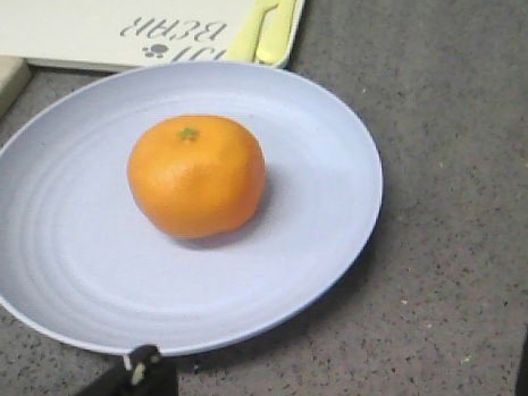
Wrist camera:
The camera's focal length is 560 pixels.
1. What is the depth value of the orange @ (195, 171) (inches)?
about 11.7 in
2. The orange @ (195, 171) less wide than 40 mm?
nope
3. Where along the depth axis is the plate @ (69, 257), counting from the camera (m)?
about 0.323 m
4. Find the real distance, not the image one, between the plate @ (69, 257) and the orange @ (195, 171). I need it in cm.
about 9.4 cm
